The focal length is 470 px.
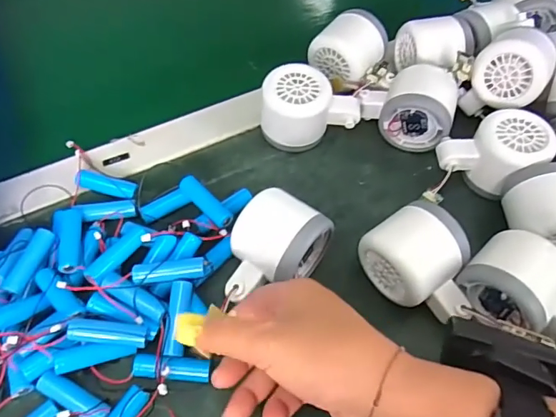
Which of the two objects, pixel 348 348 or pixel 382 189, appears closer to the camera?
pixel 348 348

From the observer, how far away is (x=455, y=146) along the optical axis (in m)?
0.38

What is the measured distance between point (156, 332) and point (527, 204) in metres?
0.28

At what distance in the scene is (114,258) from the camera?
1.099 ft

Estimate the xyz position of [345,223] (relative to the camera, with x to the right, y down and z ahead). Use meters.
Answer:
(0.055, 0.012, 0.382)

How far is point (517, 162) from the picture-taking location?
0.35 metres

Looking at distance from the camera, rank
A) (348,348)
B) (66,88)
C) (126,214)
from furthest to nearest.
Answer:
(66,88)
(126,214)
(348,348)

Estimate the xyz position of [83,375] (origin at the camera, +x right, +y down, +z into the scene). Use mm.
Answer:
(-129, 111, 313)

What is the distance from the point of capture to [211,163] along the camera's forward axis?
0.41 m

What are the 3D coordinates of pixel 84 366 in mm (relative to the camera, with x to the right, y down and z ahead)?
(-125, 102, 304)

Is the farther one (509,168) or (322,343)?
(509,168)

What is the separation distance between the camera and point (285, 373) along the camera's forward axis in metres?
0.23

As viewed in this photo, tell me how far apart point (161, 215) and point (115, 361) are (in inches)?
4.42

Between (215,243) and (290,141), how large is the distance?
0.373 feet

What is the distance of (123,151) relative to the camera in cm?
41.7

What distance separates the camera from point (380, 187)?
39.7 centimetres

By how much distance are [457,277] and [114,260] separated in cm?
23.9

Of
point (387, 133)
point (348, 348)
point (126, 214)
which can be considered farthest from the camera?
point (387, 133)

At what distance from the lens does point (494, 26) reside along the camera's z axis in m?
0.43

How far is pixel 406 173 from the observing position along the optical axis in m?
0.41

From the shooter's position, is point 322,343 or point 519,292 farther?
point 519,292

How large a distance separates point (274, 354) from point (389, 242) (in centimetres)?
11.7

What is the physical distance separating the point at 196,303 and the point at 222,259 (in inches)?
1.44
